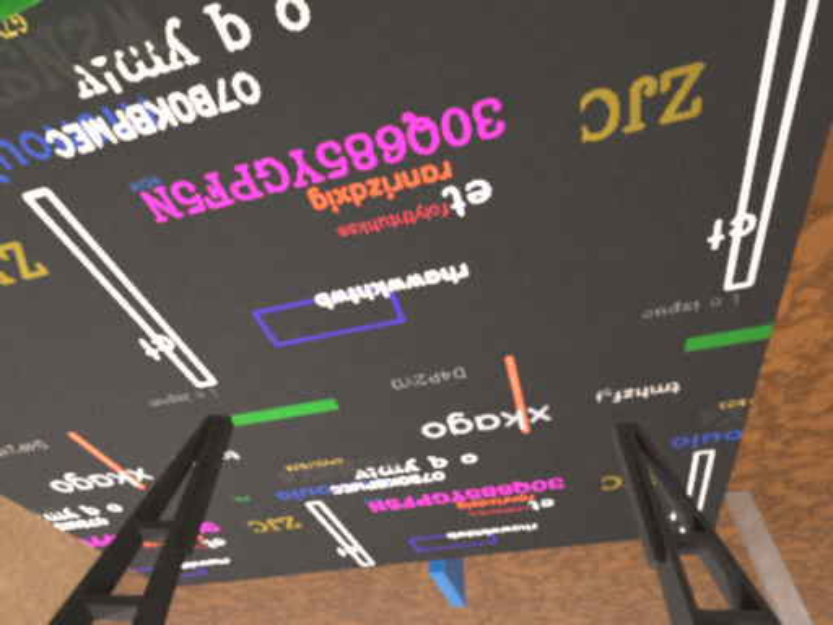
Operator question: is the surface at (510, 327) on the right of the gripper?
yes
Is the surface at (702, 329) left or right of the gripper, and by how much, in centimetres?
right 19.6 centimetres
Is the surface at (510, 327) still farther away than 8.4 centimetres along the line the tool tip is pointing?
yes
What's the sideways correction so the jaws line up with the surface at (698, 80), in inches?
right 5.1 inches
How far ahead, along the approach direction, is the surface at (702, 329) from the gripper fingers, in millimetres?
190 millimetres
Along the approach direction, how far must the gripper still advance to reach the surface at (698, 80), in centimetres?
18.7 centimetres
